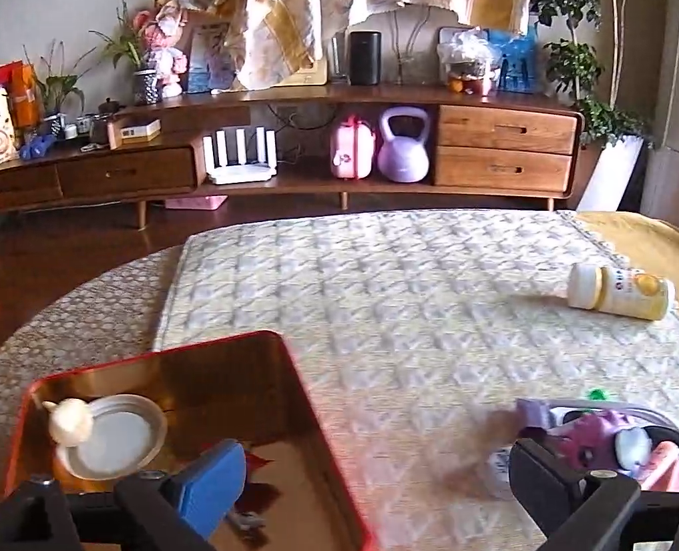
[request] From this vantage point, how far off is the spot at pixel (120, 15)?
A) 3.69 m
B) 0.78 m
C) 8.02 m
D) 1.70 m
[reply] D) 1.70 m
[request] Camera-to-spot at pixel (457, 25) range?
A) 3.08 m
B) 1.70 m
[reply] B) 1.70 m
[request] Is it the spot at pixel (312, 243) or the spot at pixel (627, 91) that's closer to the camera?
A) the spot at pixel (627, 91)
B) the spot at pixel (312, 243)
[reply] B) the spot at pixel (312, 243)
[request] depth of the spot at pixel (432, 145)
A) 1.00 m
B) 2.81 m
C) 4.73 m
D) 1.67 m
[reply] D) 1.67 m
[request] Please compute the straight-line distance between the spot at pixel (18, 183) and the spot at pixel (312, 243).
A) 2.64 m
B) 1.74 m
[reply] B) 1.74 m
